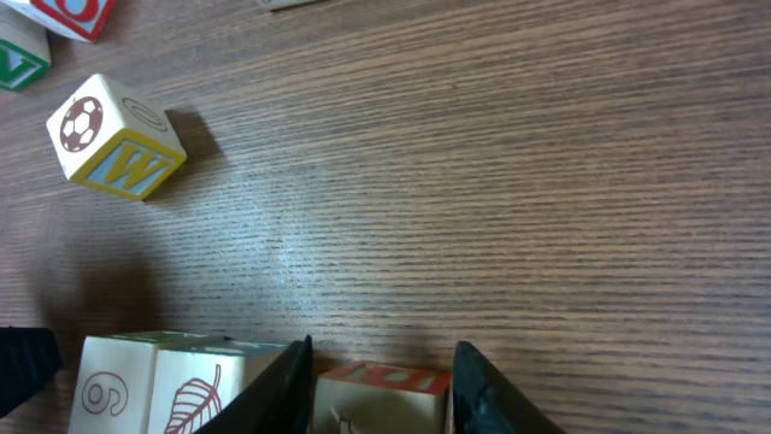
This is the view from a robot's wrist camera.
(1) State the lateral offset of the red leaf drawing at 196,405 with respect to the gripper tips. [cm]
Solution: 4.7 to the left
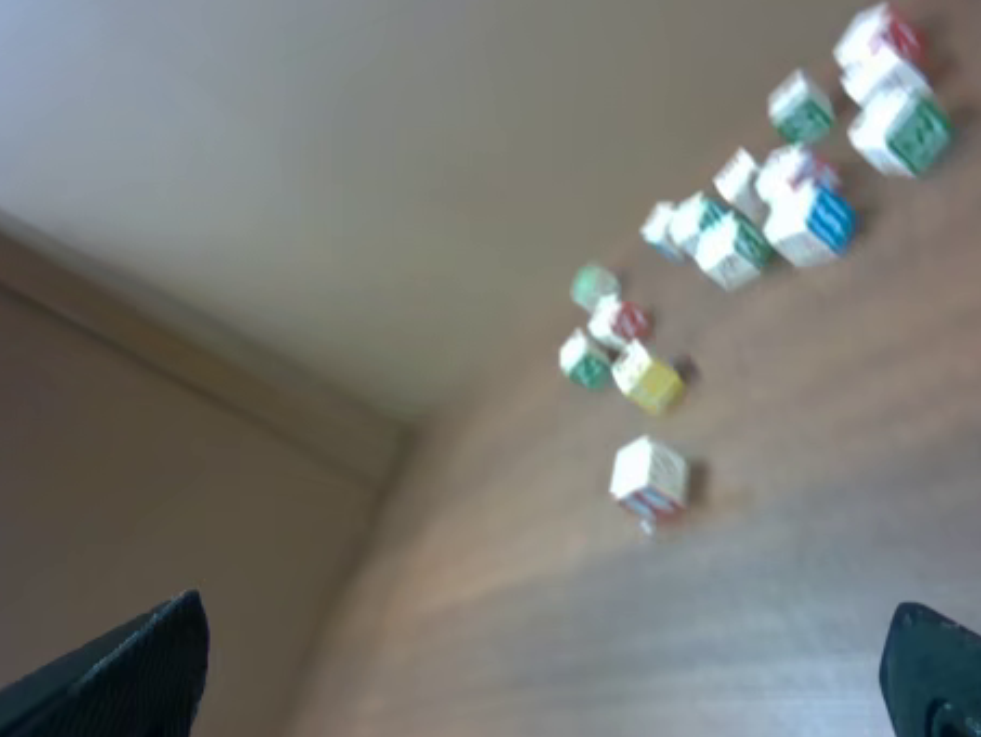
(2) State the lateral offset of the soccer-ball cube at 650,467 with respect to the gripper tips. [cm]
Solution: 5.6 to the right
